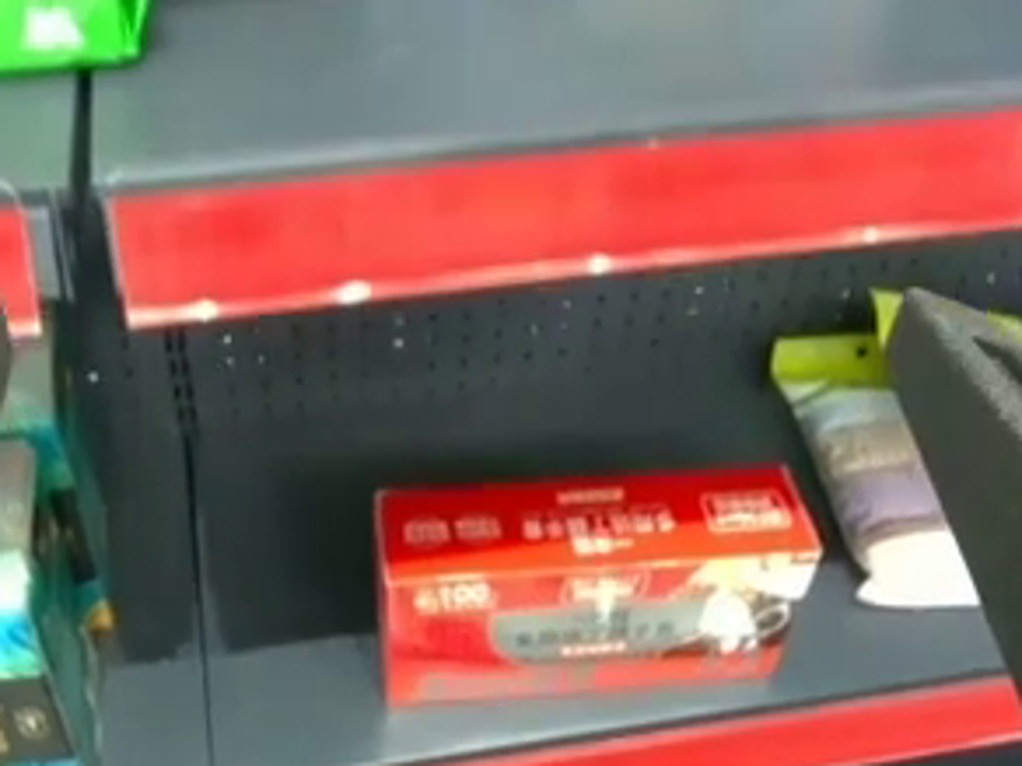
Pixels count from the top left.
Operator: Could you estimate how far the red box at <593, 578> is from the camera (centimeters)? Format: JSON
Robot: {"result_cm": 61.5}
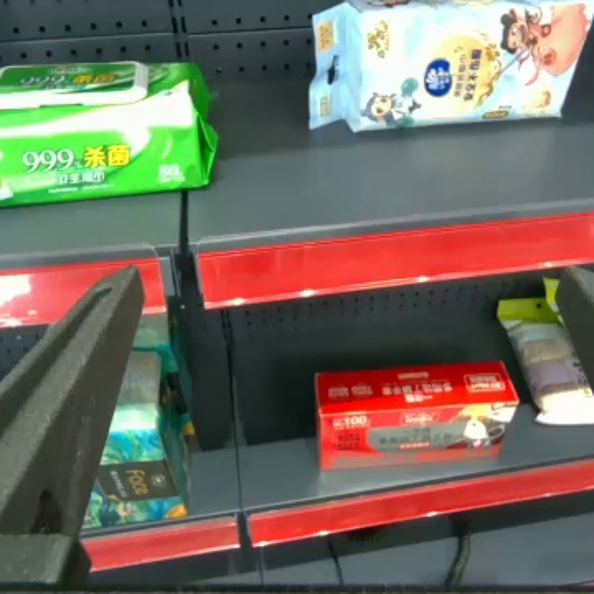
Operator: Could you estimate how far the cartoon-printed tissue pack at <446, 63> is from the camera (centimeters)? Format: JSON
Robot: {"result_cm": 46.3}
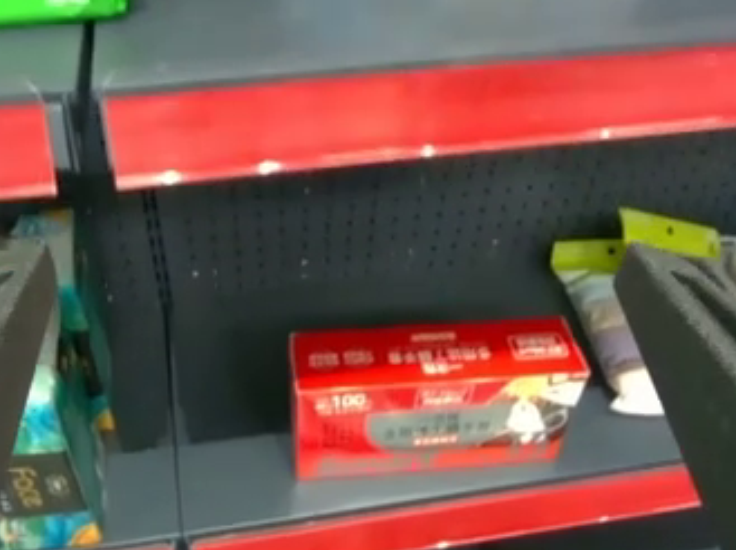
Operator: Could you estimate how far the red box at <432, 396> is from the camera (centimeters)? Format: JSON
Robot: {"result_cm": 59.0}
